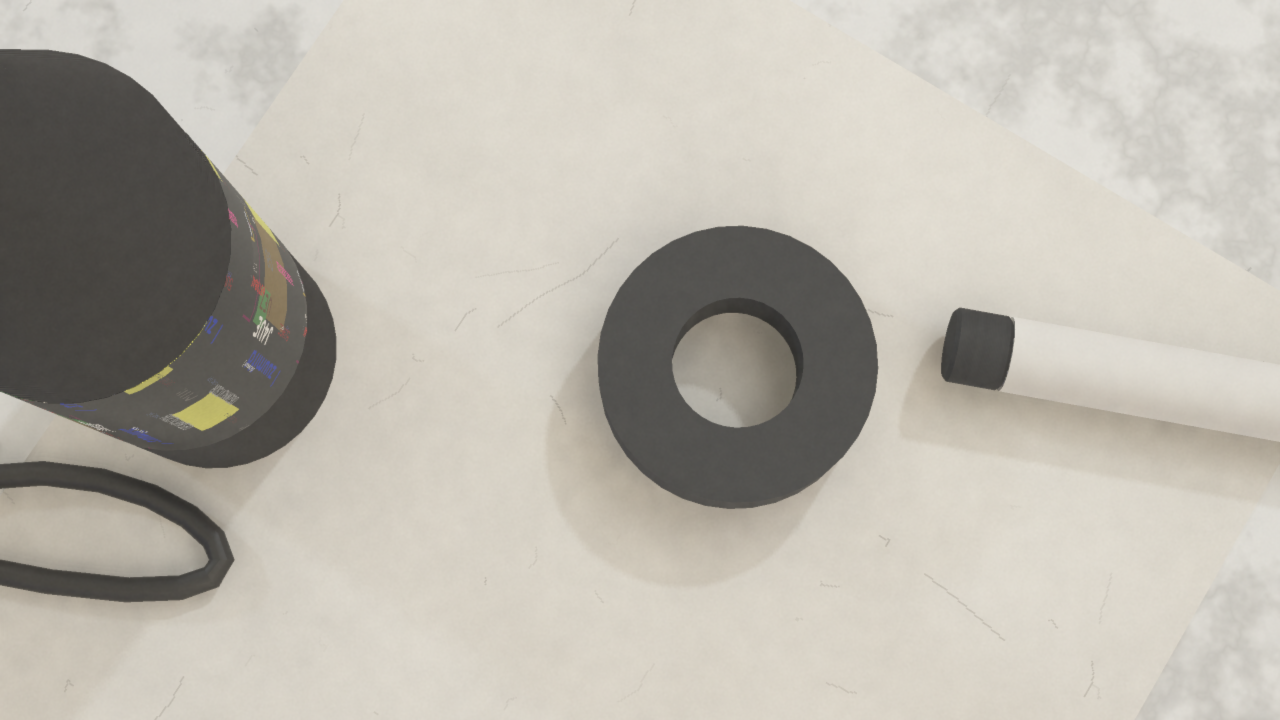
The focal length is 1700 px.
Tell me the distance from the viewpoint to the point at 229,395. [millimeters]
357
Find the real distance, not the image one, between the point at 1245,663 and the point at 275,223. [millimeters]
268
Find the distance between the point at 84,439 and the camera. [millimeters]
427
distance from camera to the point at 799,326 (millimeters)?
413
